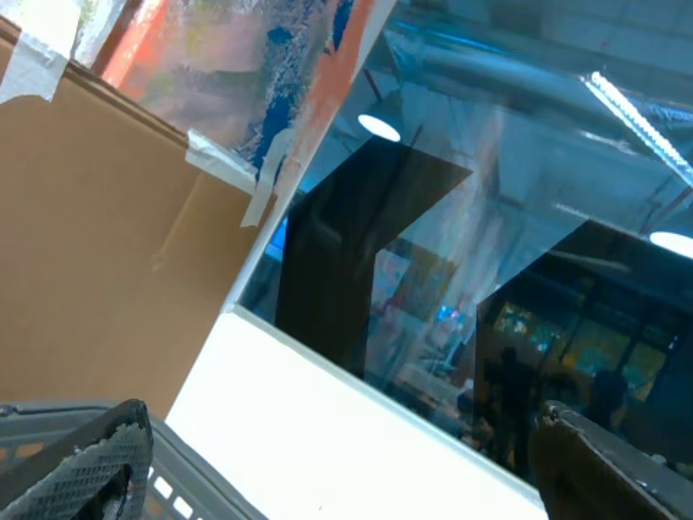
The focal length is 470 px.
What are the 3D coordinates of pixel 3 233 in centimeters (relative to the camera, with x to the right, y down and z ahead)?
(-36.7, -2.9, 49.0)

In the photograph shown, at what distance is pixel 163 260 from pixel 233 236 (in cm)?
15.2

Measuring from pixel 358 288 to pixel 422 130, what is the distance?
0.32m

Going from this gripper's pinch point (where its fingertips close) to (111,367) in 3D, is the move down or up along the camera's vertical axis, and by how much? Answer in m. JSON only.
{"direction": "down", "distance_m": 0.133}

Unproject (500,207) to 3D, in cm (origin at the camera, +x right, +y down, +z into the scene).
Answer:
(26.4, -9.1, 81.0)

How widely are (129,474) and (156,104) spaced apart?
1.924 feet

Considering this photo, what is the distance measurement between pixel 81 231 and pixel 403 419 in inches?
22.78

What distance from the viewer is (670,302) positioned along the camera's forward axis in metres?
0.71

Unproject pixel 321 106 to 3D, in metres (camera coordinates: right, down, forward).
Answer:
(-0.048, -0.292, 0.891)

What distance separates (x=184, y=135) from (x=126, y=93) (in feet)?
0.34

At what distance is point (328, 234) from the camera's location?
91.1 centimetres

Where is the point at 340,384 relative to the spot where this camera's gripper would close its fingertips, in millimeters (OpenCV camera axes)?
(-10, 193, 756)

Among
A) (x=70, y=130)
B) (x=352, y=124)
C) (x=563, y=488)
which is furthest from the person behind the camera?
(x=352, y=124)

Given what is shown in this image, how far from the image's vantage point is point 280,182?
0.89 m

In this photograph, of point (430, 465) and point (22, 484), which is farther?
point (430, 465)

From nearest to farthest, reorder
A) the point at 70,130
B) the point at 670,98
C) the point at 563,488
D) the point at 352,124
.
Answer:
1. the point at 563,488
2. the point at 70,130
3. the point at 670,98
4. the point at 352,124

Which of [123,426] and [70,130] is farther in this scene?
[70,130]

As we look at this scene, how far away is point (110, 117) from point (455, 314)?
595 mm

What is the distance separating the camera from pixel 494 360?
2.554 ft

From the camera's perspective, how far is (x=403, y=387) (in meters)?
0.82

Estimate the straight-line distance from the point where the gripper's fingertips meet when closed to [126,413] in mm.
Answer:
40

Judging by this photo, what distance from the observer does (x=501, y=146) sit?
0.82 metres

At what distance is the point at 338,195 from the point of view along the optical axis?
0.92 meters

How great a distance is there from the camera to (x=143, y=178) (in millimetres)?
615

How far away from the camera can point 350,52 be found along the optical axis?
35.37 inches

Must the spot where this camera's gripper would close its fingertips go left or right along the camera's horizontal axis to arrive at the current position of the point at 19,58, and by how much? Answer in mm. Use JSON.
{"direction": "left", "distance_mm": 309}

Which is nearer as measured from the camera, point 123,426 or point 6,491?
point 6,491
